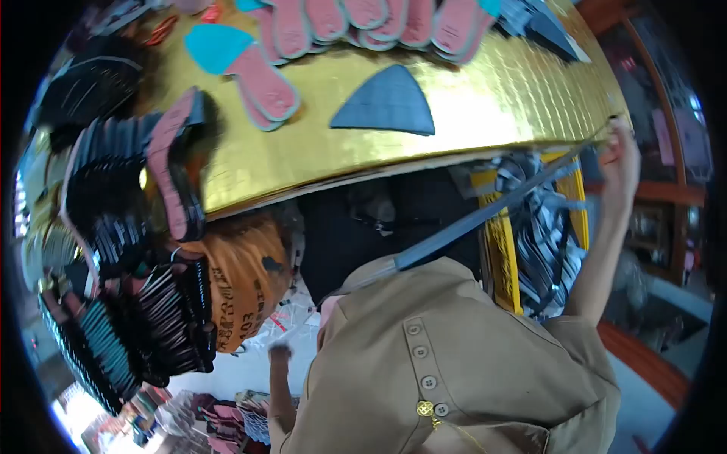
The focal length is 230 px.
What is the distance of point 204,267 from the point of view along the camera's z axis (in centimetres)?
46.7

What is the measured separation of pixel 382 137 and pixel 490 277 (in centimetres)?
50.8

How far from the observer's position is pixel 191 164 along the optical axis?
27.6 centimetres

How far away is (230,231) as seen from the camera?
635 millimetres

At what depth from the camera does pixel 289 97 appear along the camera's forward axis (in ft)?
0.84

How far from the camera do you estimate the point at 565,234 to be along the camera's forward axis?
1.595ft

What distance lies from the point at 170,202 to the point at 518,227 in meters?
0.74

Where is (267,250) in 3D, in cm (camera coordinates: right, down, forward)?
(-32.1, 5.6, 72.7)

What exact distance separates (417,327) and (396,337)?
2.2cm

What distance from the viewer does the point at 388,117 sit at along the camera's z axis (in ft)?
0.89

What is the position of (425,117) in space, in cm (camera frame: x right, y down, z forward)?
(8.1, -15.5, 27.6)

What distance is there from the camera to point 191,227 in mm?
294

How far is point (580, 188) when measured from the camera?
42.1 centimetres

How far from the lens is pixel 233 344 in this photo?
0.56 m

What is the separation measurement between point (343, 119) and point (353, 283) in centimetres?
26.8

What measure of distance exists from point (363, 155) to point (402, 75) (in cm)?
12.9

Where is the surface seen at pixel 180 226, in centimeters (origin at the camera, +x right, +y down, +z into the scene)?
(-28.5, -1.1, 28.0)
